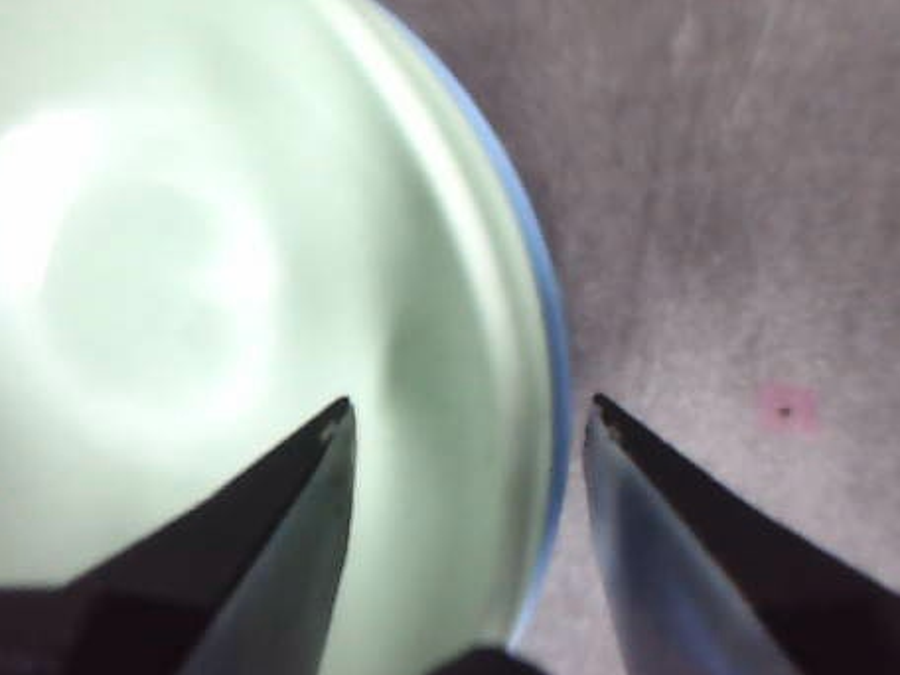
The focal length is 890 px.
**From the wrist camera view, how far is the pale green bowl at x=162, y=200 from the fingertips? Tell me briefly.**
Estimated at 3.3 inches.

